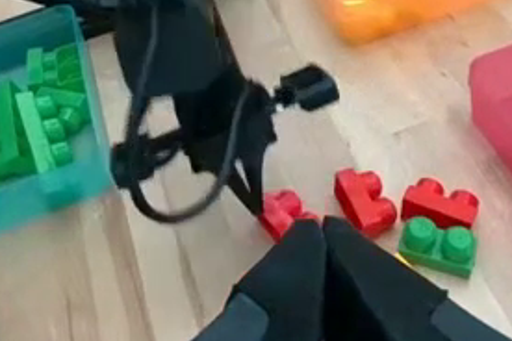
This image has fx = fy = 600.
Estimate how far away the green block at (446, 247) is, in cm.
48.2
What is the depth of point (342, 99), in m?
0.656
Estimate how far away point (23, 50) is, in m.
0.738
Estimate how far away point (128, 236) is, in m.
0.591
